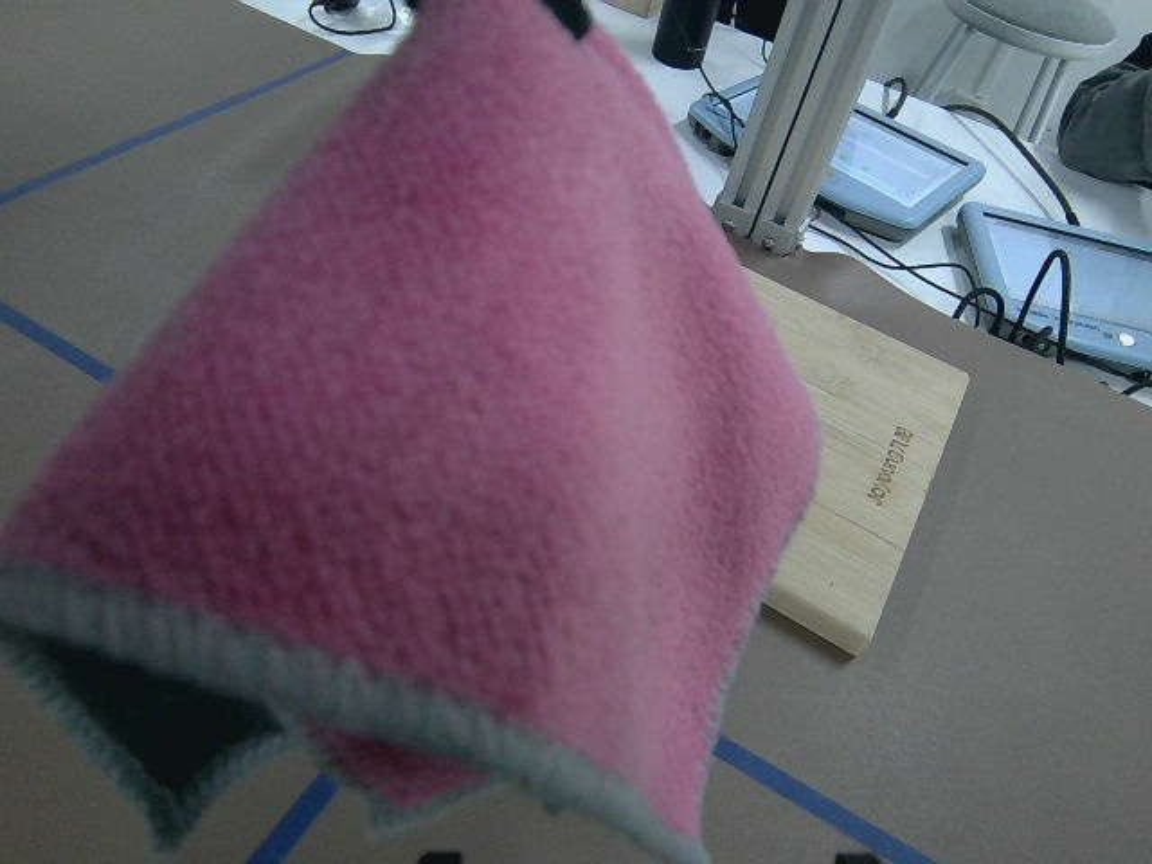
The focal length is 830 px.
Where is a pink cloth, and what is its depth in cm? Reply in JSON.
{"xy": [465, 440], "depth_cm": 10.8}
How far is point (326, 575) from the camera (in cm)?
9.8
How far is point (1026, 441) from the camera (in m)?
0.53
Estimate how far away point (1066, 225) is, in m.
0.91
